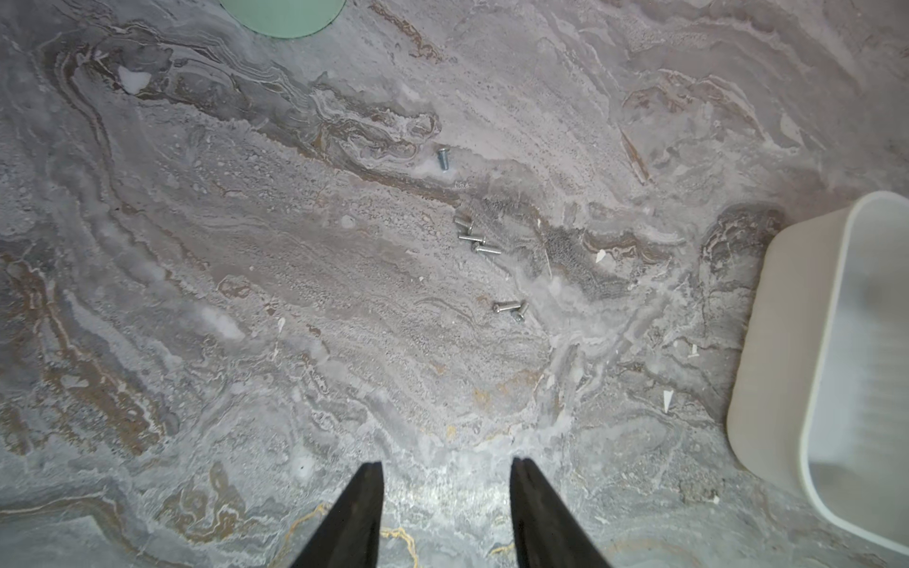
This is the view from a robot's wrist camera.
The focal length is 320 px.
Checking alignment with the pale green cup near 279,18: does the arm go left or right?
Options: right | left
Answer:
left
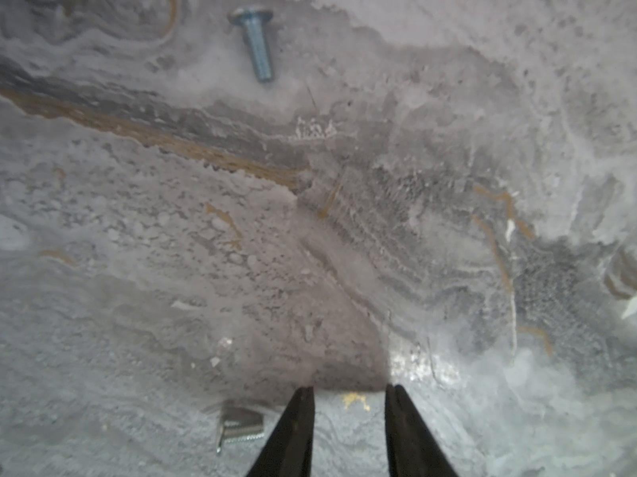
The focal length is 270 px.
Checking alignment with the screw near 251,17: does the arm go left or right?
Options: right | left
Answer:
left
